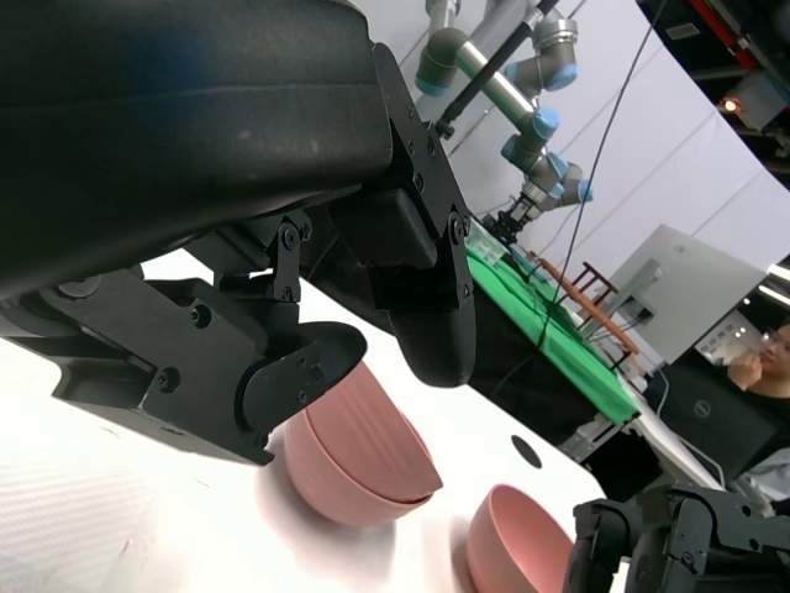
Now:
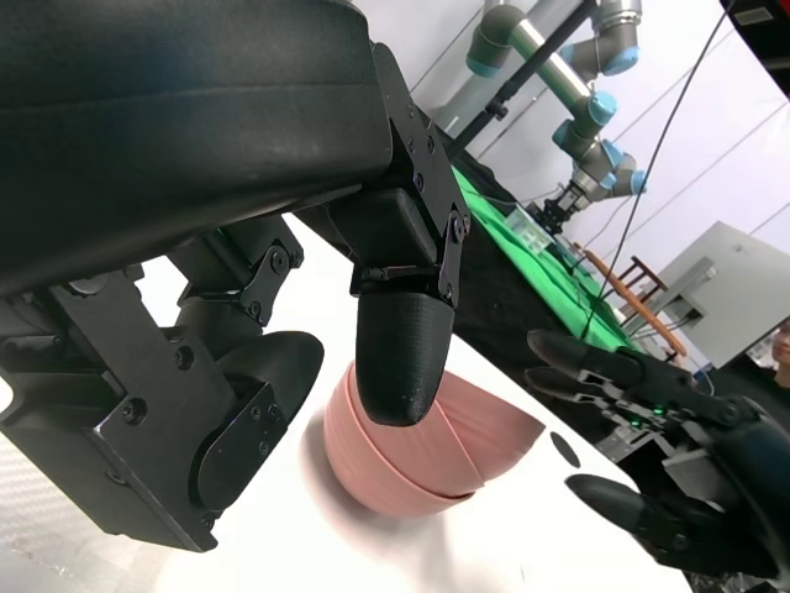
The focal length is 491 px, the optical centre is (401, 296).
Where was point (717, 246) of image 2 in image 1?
[662, 248]
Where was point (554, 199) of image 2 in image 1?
[507, 211]
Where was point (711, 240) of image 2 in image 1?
[656, 242]
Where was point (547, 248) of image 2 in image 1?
[502, 258]
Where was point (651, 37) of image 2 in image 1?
[587, 55]
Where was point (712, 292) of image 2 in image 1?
[660, 291]
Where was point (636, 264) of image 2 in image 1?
[587, 270]
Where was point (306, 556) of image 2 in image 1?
[271, 569]
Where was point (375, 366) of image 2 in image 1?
moved
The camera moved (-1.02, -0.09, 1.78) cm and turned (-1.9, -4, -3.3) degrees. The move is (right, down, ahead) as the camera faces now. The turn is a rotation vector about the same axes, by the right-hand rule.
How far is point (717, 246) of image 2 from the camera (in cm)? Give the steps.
In image 1: (662, 248)
Lens distortion: small
With the camera's turn undone = (662, 248) rotated by (1.9, 4, 3.3) degrees = (712, 246)
Shift in x = 712 - 717 = -5 px, too small to triangulate
Depth by eye ≈ 162.2 cm
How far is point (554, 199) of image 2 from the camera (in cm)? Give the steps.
In image 1: (507, 211)
Lens distortion: small
With the camera's turn undone = (507, 211) rotated by (1.9, 4, 3.3) degrees = (550, 200)
Shift in x = 550 - 554 = -4 px, too small to triangulate
Depth by eye ≈ 146.2 cm
